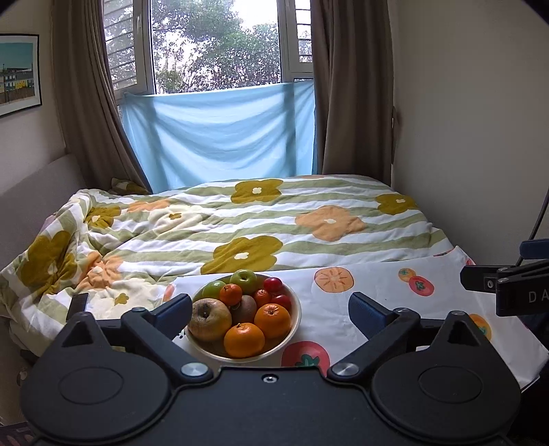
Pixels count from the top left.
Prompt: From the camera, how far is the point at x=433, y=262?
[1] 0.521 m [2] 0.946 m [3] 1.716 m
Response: 1

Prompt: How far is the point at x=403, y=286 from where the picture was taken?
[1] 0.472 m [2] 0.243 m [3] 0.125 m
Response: 1

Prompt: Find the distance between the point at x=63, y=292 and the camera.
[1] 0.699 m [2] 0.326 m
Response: 1

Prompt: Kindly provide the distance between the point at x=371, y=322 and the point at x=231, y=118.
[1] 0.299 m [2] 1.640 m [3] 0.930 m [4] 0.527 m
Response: 2

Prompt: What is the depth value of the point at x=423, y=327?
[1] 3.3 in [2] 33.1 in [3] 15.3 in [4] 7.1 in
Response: 1

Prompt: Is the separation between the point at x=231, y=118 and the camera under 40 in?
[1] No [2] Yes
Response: 1

